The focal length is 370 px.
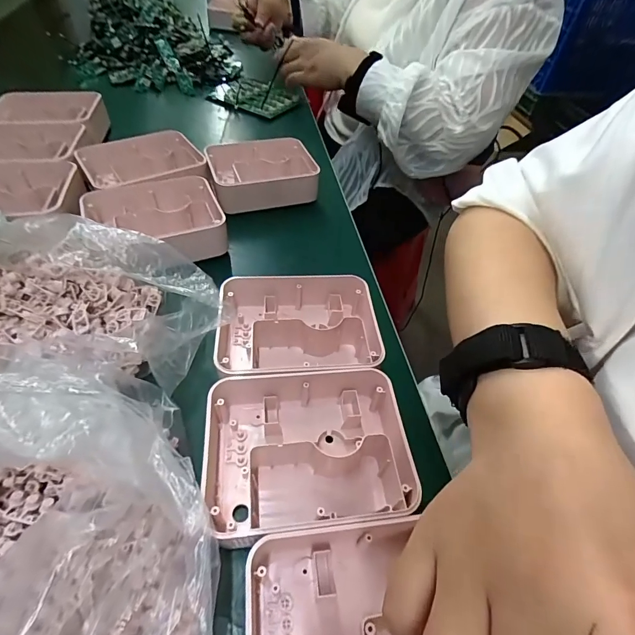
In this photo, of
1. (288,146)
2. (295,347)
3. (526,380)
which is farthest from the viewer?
(288,146)

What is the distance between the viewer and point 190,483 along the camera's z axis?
0.638ft

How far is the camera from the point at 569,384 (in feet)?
0.528

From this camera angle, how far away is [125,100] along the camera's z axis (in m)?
0.644

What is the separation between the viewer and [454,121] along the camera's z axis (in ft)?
1.815

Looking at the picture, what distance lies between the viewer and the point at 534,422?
5.81 inches

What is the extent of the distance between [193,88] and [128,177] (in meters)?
0.341

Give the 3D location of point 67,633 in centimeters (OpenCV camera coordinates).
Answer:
(-11.2, 14.1, 16.5)

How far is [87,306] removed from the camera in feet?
0.969

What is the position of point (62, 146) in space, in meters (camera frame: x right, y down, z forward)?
(-0.294, -0.198, 0.425)

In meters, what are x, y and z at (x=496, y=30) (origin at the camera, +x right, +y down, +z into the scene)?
(0.247, -0.396, 0.507)

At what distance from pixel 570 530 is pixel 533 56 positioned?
646mm

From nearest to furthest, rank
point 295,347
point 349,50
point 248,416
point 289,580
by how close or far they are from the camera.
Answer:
1. point 289,580
2. point 248,416
3. point 295,347
4. point 349,50

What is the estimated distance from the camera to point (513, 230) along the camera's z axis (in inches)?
9.35

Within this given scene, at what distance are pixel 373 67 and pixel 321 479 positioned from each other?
0.621m

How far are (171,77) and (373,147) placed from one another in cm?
39.1

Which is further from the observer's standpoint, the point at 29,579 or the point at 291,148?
the point at 291,148

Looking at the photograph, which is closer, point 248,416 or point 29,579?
point 29,579

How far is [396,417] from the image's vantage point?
25.0cm

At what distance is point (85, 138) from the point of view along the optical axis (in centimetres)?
45.6

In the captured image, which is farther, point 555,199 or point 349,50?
point 349,50

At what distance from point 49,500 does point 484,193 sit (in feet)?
1.111

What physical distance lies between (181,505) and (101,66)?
783 millimetres
